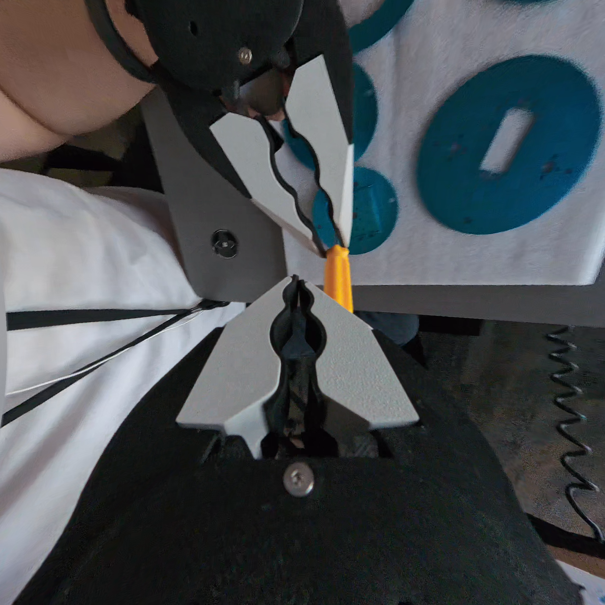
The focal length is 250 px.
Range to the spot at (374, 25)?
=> Its depth is about 18.5 cm.
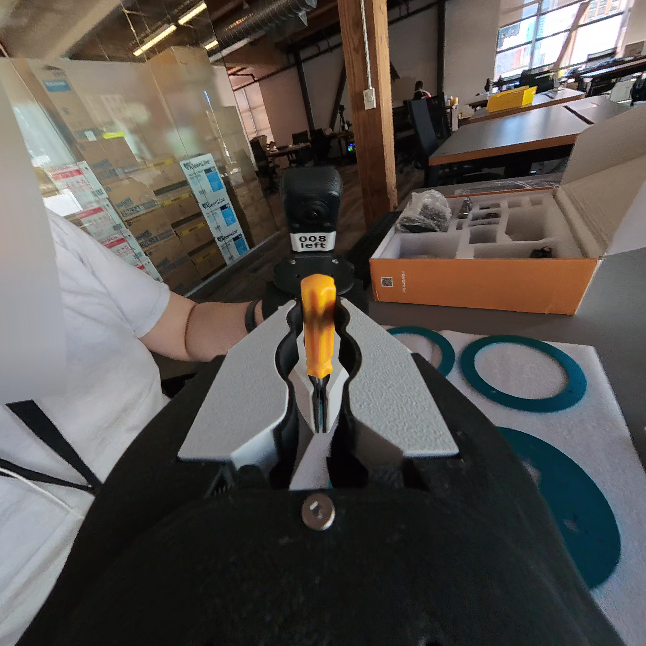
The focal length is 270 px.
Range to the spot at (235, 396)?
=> Its depth is about 7.9 cm.
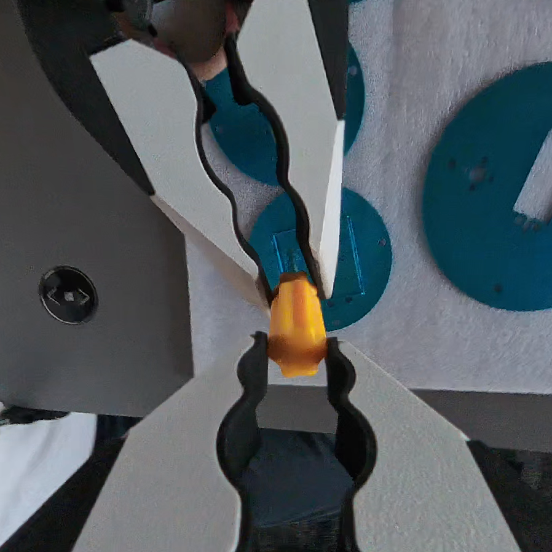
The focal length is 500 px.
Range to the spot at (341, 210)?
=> Its depth is about 28.1 cm.
